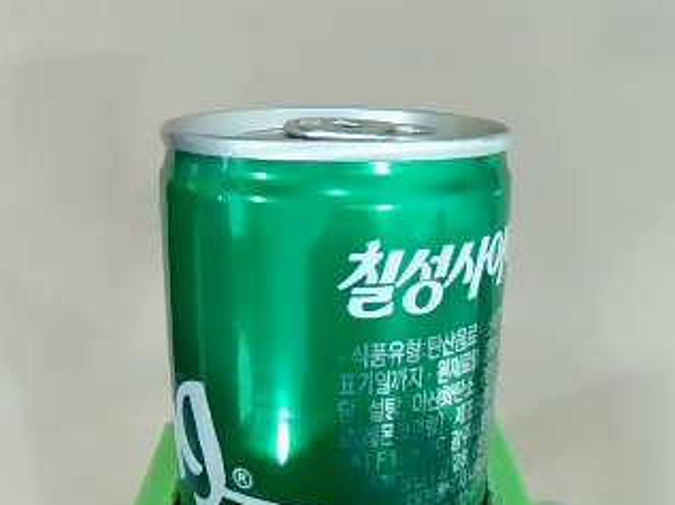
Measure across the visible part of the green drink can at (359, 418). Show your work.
Actual size ≈ 4.6 cm
Opposite edges: (175, 418), (488, 418)
Apparent size = 488 − 175 = 313 px
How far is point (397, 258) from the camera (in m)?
0.095
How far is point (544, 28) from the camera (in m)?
0.335
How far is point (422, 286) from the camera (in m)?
0.097
